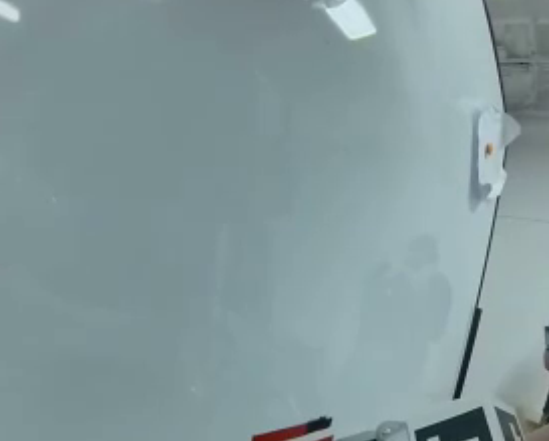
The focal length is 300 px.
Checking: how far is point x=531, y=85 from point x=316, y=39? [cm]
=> Approximately 264.2 centimeters
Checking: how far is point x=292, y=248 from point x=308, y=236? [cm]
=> Approximately 1.6 centimeters
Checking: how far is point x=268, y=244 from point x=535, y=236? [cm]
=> Approximately 234.4 centimeters
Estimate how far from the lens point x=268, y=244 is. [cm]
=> Approximately 18.1 centimeters
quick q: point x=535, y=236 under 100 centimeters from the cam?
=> No
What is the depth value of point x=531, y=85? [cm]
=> Approximately 178.5 centimeters
